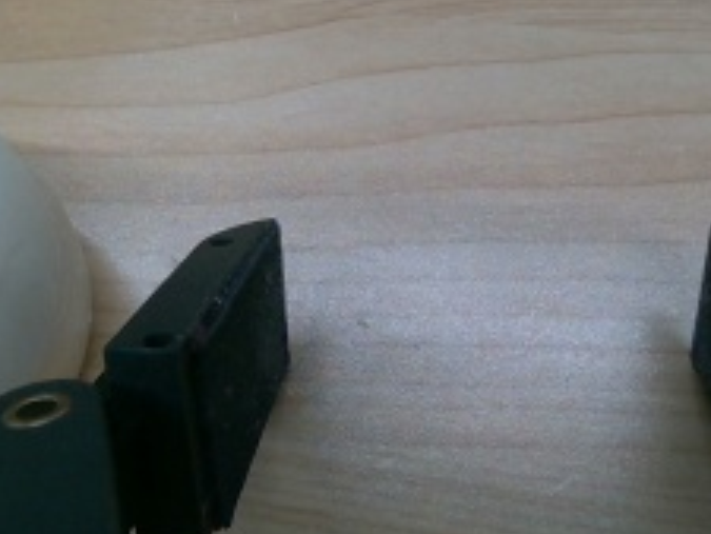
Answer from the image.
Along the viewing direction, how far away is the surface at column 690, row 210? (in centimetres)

about 11.3 cm

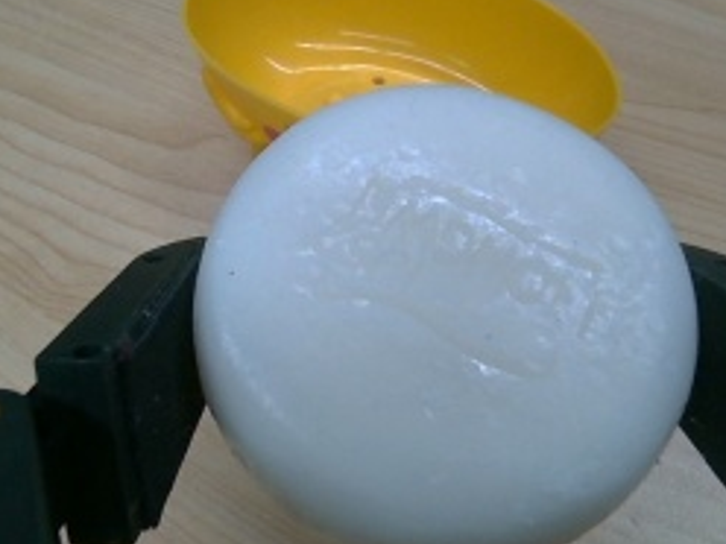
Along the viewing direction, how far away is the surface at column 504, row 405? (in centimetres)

about 7.1 cm

